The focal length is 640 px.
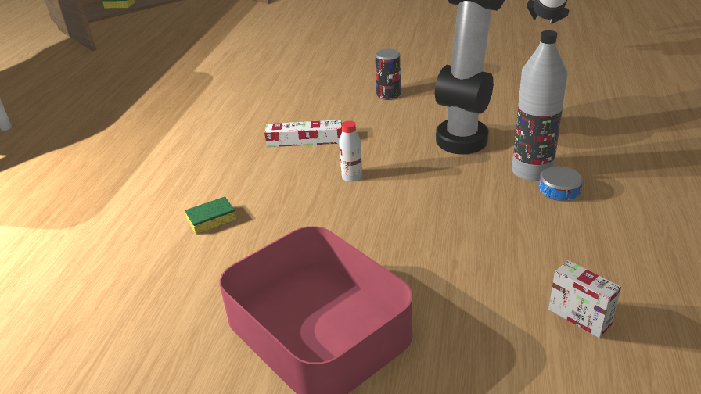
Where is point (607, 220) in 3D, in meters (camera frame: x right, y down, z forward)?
(0.500, 0.045, 1.235)

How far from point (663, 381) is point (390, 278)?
42.5 cm

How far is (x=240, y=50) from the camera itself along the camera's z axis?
81.57 inches

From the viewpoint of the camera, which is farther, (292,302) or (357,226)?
(357,226)

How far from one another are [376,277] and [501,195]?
16.02 inches

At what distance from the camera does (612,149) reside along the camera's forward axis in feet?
4.735

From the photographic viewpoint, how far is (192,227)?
127.5 cm

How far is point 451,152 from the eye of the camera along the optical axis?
147.2 centimetres

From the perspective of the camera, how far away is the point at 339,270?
3.761 ft

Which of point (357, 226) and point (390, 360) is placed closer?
point (390, 360)

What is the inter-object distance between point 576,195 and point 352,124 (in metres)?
0.482

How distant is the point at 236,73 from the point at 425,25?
67.8cm

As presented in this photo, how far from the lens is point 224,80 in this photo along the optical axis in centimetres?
188.1

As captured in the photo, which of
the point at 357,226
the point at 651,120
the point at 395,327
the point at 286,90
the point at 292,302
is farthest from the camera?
the point at 286,90

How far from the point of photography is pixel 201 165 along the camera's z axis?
1.494 metres

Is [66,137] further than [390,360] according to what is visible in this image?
Yes

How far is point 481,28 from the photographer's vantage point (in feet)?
4.402

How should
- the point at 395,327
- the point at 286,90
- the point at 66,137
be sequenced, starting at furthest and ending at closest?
1. the point at 286,90
2. the point at 66,137
3. the point at 395,327

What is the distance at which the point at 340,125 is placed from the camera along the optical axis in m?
1.529

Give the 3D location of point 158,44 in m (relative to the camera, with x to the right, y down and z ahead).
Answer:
(-0.654, -0.521, 2.163)

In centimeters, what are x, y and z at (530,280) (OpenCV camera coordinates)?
(31.5, 14.6, 111.1)

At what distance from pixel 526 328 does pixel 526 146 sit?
447 mm

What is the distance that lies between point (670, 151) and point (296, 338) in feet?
3.131
